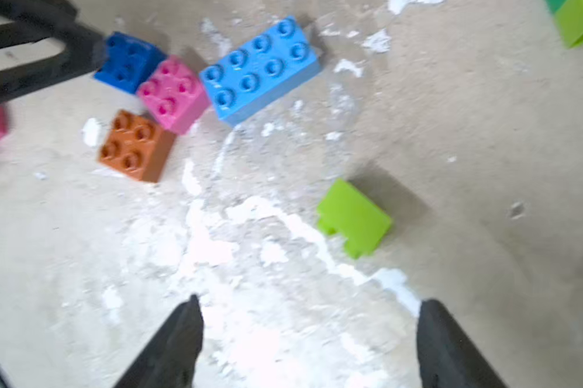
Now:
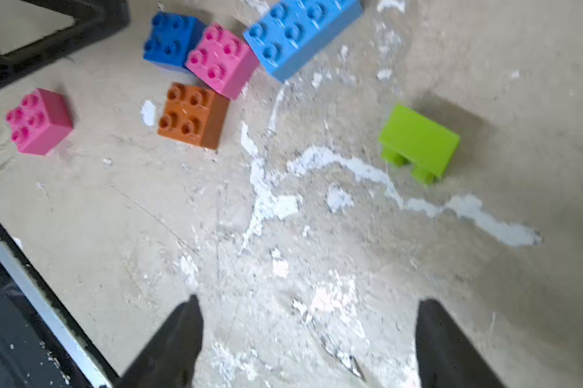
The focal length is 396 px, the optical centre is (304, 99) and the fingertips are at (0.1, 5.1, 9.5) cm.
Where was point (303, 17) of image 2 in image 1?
[261, 69]
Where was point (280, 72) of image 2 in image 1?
[232, 118]
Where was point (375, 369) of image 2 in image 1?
out of view
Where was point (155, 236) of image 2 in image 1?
[81, 264]
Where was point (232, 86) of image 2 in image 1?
[181, 122]
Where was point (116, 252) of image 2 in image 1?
[36, 274]
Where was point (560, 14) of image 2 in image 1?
[499, 110]
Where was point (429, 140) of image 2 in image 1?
[363, 219]
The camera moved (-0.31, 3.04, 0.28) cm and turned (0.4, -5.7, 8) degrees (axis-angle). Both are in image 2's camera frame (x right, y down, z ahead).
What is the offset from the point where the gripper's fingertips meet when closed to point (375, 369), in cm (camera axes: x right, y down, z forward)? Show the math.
Match in image 1: out of view, so can't triangulate
Depth ≈ 19.0 cm
Right of the camera ≈ 3.4 cm
Down from the camera ≈ 12.1 cm
Offset = (right, down, depth) − fingertips = (3.4, 12.1, 19.0) − (0.1, 5.1, 9.5) = (3.3, 7.0, 9.5) cm
Between the fingers? no
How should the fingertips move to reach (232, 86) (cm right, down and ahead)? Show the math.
Match in image 1: (181, 122)
Lens distortion: small
With the camera's turn undone = (181, 122) rotated by (-0.4, 5.7, -8) degrees = (227, 138)
Parallax in y = 138 − 86 = 52 px
Pixels from centre = 138 − 99 = 39 px
Depth = (focal length × move down − pixels from centre × move ahead) / parallax = (396 × 3.04 − 39 × 0.28) / 52 = (1203.84 − 10.92) / 52 = 1192.92 / 52 = 22.9 cm
Right of the camera = (x − centre x) × depth / focal length = (232 − 304) × 22.9 / 396 = -4.2 cm
Down from the camera = (y − centre y) × depth / focal length = (86 − 99) × 22.9 / 396 = -0.8 cm
Offset = (right, down, depth) − fingertips = (-4.2, -0.8, 22.9) − (0.1, 5.1, 9.5) = (-4.3, -5.9, 13.4) cm
Between the fingers? no
